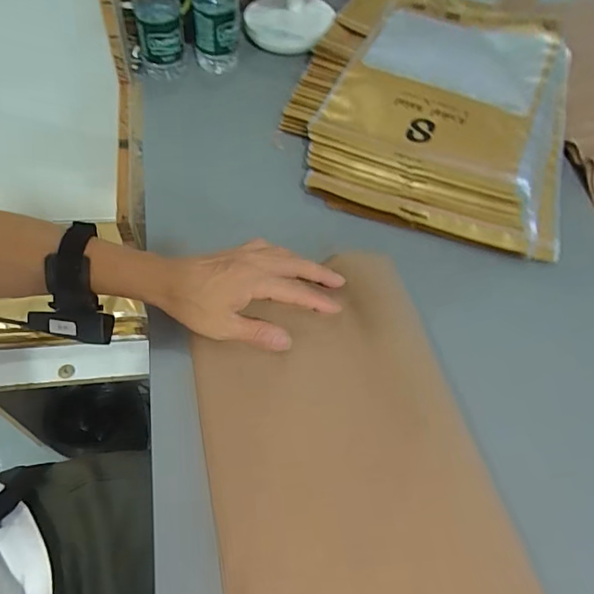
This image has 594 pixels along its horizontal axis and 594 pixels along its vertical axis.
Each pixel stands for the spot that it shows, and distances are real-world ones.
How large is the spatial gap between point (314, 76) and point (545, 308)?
0.402m

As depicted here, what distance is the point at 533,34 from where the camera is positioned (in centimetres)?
70.7

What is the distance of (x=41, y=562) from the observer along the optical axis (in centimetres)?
38.2

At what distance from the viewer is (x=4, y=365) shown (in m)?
0.758

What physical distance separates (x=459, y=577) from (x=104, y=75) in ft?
2.420

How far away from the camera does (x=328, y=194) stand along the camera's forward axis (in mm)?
528

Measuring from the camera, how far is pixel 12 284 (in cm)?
36.4

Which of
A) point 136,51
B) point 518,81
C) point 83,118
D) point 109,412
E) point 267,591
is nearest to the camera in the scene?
point 267,591

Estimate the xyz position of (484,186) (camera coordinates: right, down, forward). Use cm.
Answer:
(19.8, -11.8, 53.3)

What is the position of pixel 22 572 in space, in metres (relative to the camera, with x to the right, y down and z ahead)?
(-0.243, 0.244, 0.369)

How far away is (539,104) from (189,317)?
0.530 metres

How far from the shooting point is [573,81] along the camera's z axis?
0.676m

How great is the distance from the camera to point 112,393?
887 mm

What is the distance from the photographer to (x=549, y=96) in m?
0.644

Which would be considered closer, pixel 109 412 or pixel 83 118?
pixel 83 118

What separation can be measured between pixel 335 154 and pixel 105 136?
433 millimetres

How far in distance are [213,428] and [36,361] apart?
0.521m

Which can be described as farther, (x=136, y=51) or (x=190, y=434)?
(x=136, y=51)

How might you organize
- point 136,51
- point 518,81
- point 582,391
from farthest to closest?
point 136,51 → point 518,81 → point 582,391

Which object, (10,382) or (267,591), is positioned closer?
(267,591)

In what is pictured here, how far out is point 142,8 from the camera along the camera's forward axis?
2.013 ft

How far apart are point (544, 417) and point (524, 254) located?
7.77 inches

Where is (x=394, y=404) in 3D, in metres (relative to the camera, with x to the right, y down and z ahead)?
(0.083, 0.097, 0.418)
